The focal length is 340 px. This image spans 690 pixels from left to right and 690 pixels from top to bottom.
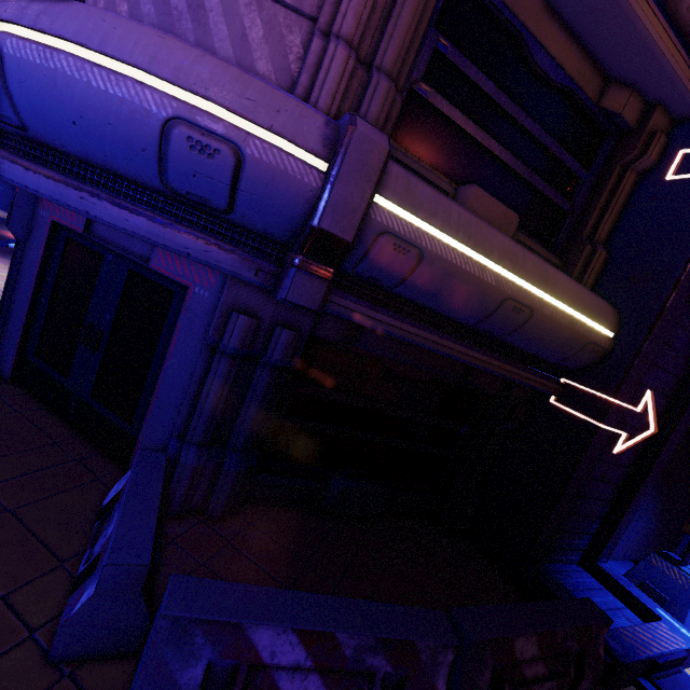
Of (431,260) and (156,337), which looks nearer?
(431,260)

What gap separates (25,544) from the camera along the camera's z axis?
3215 millimetres

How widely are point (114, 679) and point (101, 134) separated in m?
4.24

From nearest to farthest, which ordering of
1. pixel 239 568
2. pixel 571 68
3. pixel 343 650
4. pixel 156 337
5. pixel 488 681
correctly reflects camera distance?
pixel 343 650 < pixel 488 681 < pixel 239 568 < pixel 156 337 < pixel 571 68

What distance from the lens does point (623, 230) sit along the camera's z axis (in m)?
5.63

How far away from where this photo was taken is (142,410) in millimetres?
4496

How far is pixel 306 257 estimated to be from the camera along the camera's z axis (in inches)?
128

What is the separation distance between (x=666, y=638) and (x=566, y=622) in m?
2.83

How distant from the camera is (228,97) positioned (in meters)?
2.75

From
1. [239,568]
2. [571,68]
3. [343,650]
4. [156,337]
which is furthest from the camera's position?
[571,68]

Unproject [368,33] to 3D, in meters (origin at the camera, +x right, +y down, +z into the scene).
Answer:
(0.25, -3.30, 3.66)

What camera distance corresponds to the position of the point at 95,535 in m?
3.19

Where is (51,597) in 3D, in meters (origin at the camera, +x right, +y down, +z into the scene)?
(-2.47, 2.13, 2.90)

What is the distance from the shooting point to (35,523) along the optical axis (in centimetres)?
344

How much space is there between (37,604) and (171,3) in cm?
565

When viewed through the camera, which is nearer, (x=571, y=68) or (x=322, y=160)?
(x=322, y=160)

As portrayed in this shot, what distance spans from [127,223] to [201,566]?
356cm

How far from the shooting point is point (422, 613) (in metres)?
3.13

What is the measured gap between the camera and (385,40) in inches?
144

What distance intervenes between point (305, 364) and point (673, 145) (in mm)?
6617

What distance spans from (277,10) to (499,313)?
4073mm

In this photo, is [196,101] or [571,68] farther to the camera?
[571,68]

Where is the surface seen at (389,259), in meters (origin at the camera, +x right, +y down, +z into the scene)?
(0.47, -0.89, 3.59)
